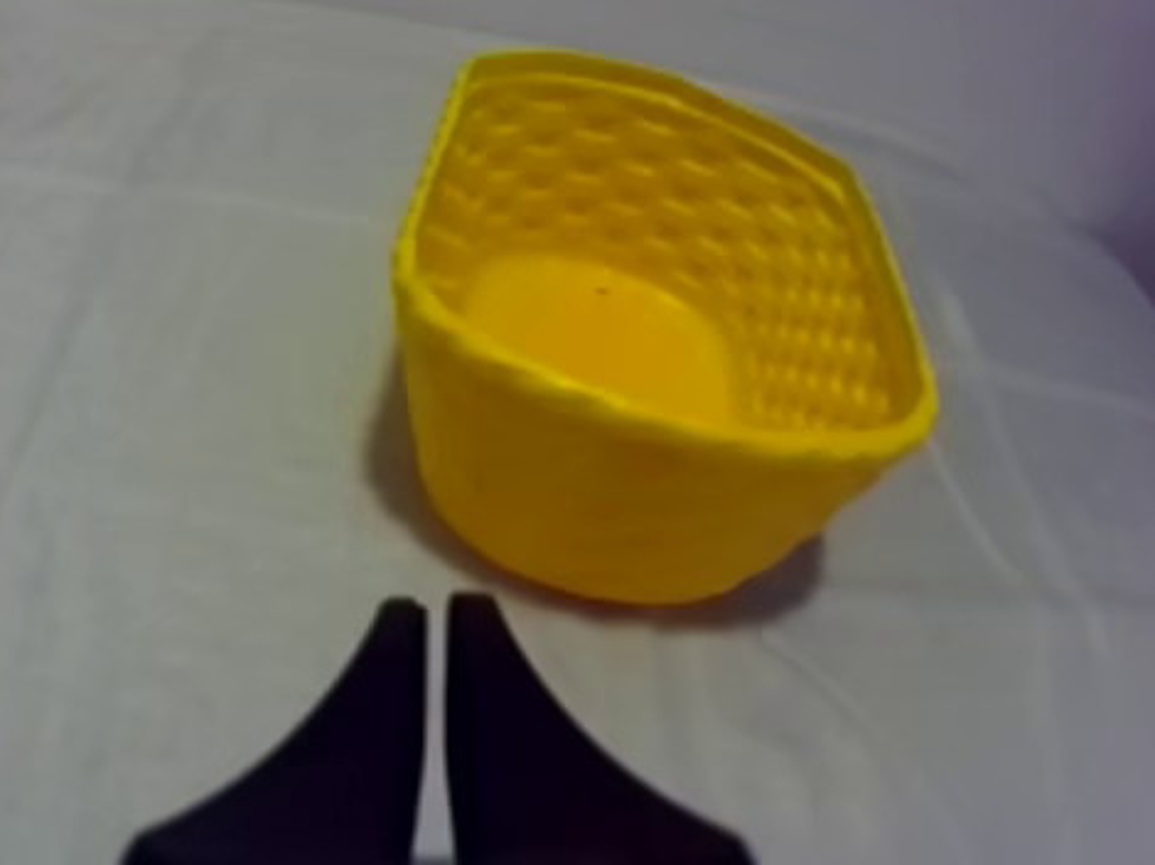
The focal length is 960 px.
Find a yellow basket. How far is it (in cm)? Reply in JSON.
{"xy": [667, 362], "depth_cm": 42.1}
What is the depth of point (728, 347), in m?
0.43
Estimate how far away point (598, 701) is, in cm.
29.6
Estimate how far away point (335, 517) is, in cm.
32.2
